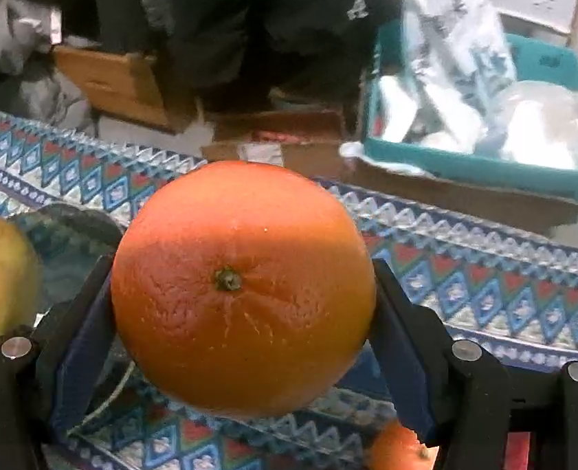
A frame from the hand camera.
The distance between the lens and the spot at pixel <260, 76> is 84.1 centimetres.
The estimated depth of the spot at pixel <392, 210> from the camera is 38.4 centimetres.
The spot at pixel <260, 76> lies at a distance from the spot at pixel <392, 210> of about 57.2 centimetres.
